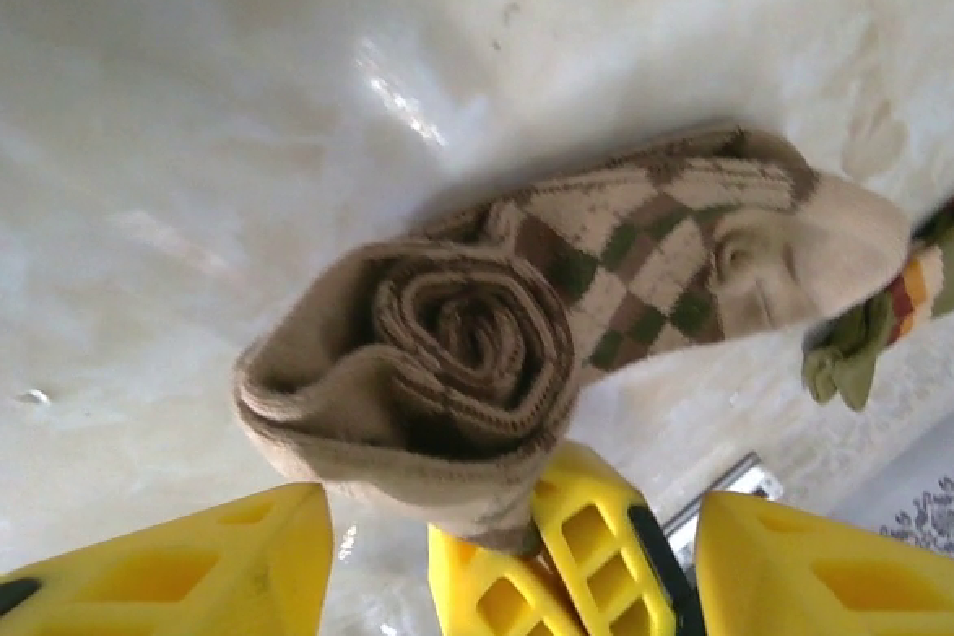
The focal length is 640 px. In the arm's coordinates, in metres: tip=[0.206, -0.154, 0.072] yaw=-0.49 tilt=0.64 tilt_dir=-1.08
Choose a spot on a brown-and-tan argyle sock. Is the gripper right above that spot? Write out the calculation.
Brown-and-tan argyle sock: at (413, 387)
Spot straight below the gripper: (454, 425)
Gap right in the picture ≈ -0.005 m
Gap up in the picture ≈ 0.007 m
Picture right, in the arm's axes = (cos(yaw), sin(yaw)) = (cos(-0.49), sin(-0.49)) = (0.882, -0.471)
Picture up, in the arm's axes = (-sin(yaw), cos(yaw)) = (0.471, 0.882)
Move = gap right × picture right + gap up × picture up = -0.005 × (0.882, -0.471) + 0.007 × (0.471, 0.882) = (-0.001, 0.009) m
New position = tip + move = (0.206, -0.154) + (-0.001, 0.009) = (0.205, -0.145) m
Distance to move = √((-0.001)² + 0.009²) = 0.009 m
Lined up (within 0.02 m)? 0.009 < 0.02, so yes
